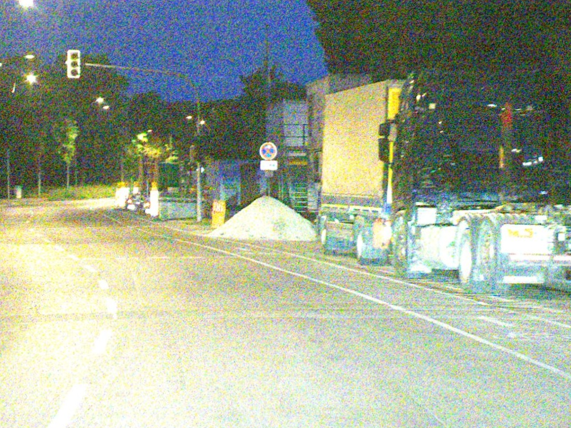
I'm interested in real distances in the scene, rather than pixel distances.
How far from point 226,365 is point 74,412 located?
3920mm

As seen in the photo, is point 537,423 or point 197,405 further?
point 197,405

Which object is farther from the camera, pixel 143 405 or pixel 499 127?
pixel 499 127

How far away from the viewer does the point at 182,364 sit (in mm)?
17926

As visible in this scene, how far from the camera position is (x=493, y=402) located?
1470 cm

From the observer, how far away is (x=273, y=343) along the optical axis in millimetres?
20157

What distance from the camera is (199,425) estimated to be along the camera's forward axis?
13134 millimetres

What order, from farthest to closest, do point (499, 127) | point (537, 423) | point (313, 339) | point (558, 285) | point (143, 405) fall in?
point (499, 127) > point (558, 285) > point (313, 339) > point (143, 405) > point (537, 423)

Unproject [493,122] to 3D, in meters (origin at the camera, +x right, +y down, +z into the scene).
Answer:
(3.63, -1.59, 34.08)

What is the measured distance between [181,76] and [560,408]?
61704 mm

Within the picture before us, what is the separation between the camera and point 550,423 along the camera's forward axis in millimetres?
13360

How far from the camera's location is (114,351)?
19.4 metres

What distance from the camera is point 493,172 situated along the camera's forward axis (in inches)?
1340

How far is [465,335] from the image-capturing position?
21.6 m

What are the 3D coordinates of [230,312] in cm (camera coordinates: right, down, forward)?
(-72, 129, 2576)

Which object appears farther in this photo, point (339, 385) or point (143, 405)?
point (339, 385)

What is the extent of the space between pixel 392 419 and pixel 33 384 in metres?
3.87

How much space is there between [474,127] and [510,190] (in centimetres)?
128

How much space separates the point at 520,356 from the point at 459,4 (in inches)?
1617

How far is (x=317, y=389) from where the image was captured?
15.4 meters

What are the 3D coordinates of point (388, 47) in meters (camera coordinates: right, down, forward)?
(3.99, -6.38, 75.29)

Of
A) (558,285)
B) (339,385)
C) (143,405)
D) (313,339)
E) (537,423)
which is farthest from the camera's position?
(558,285)

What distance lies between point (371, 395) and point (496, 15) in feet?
145
